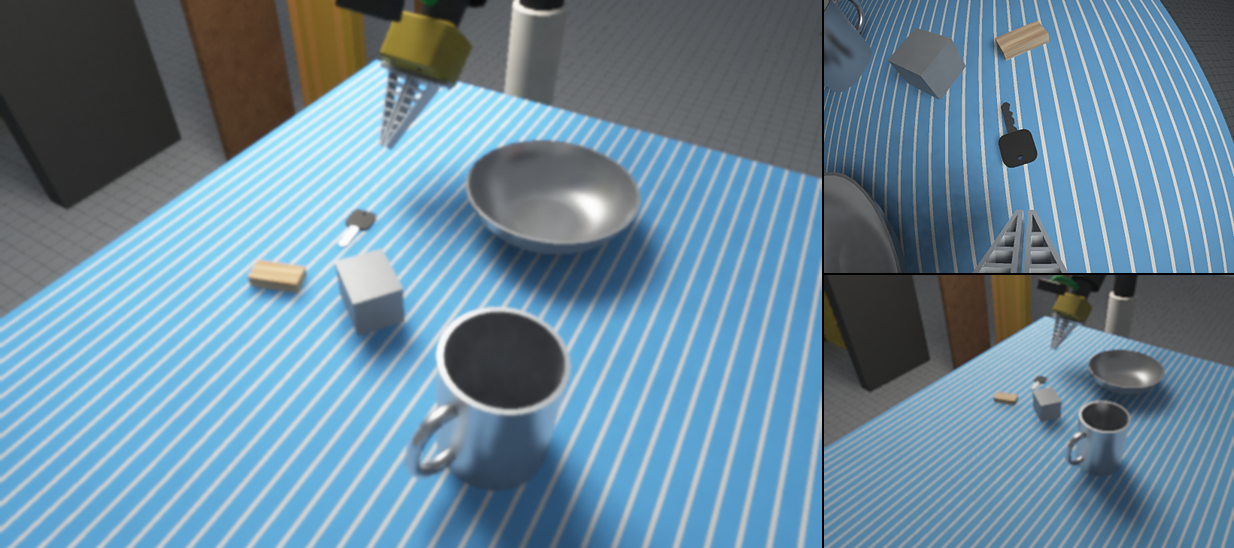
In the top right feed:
Is the bowl at (x=853, y=251) further left than the gripper is? Return a boolean.
True
Say whether the arm needs to shift left or right to align with the key at (x=1016, y=142).
That's left.
In its own camera frame, must the tool tip rise or drop to point straight at the bowl at (x=853, y=251)?
Down in the wrist-cam view.
The block at (x=928, y=61) — left of the gripper or not? Return a boolean.
True
